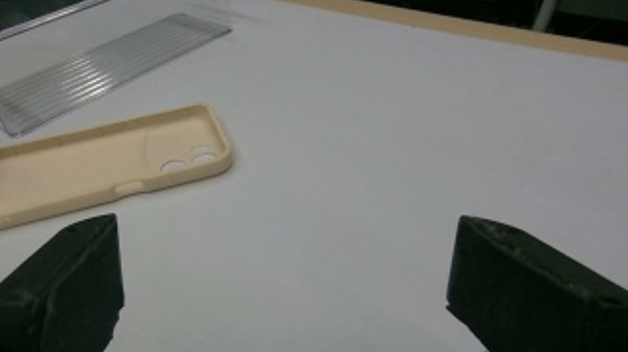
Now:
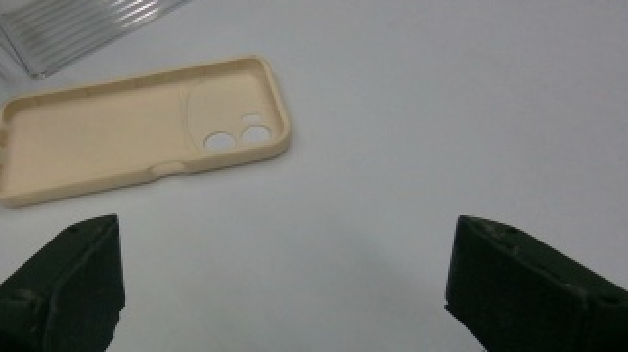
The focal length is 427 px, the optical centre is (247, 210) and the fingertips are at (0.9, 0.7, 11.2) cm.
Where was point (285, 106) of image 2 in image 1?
[227, 135]
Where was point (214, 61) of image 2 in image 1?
[167, 109]
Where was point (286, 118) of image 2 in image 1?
[228, 143]
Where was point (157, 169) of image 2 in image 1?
[120, 188]
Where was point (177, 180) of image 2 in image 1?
[137, 198]
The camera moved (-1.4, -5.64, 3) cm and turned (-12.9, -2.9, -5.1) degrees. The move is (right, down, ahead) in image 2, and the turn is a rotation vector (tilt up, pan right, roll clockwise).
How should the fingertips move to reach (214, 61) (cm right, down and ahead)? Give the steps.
Match in image 1: (167, 109)
Lens distortion: small
With the camera's turn undone = (167, 109) rotated by (12.9, 2.9, 5.1) degrees = (198, -5)
Disparity in y = -5 - 61 = -66 px
Pixels from centre = -5 - 210 = -215 px
Depth = (focal length · move down - pixels from centre · move ahead) / disparity = (427 · (-5.64) - (-215) · 3) / (-66) = (-2408.28 - (-645)) / (-66) = -1763.28 / (-66) = 26.7 cm
Right of the camera = (x - centre x) · depth / focal length = (214 - 247) · 26.7 / 427 = -2.1 cm
Down from the camera = (y - centre y) · depth / focal length = (61 - 210) · 26.7 / 427 = -9.3 cm
From the fingertips = (right, down, depth) - fingertips = (-2.1, -9.3, 26.7) - (0.9, 0.7, 11.2) = (-3.0, -10.0, 15.5) cm
Is that point where the fingertips would close? no
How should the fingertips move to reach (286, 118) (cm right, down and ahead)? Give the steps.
Match in image 1: (228, 143)
Lens distortion: small
With the camera's turn undone = (228, 143) rotated by (12.9, 2.9, 5.1) degrees = (260, 39)
Disparity in y = 39 - 118 = -79 px
Pixels from centre = 39 - 210 = -171 px
Depth = (focal length · move down - pixels from centre · move ahead) / disparity = (427 · (-5.64) - (-171) · 3) / (-79) = (-2408.28 - (-513)) / (-79) = -1895.28 / (-79) = 24.0 cm
Right of the camera = (x - centre x) · depth / focal length = (286 - 247) · 24.0 / 427 = 2.2 cm
Down from the camera = (y - centre y) · depth / focal length = (118 - 210) · 24.0 / 427 = -5.2 cm
From the fingertips = (right, down, depth) - fingertips = (2.2, -5.2, 24.0) - (0.9, 0.7, 11.2) = (1.3, -5.9, 12.8) cm
Is that point where the fingertips would close? no
